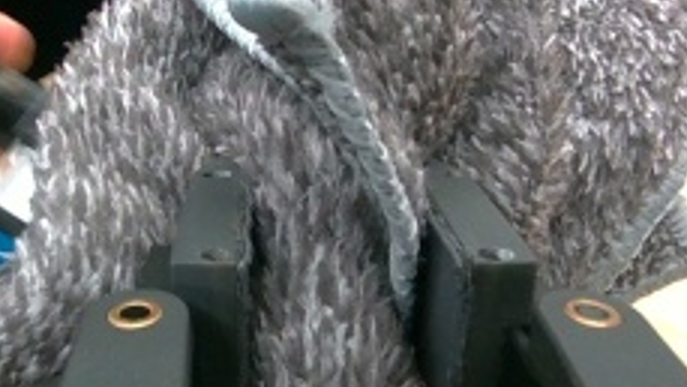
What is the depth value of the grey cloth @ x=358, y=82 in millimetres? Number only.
82
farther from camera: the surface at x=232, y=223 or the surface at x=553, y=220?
surface at x=553, y=220
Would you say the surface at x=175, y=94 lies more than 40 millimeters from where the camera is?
yep
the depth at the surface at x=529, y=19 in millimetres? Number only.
96
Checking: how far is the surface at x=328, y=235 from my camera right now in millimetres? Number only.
82
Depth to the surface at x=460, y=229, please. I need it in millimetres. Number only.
78
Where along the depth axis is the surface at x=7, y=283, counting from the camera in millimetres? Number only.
83
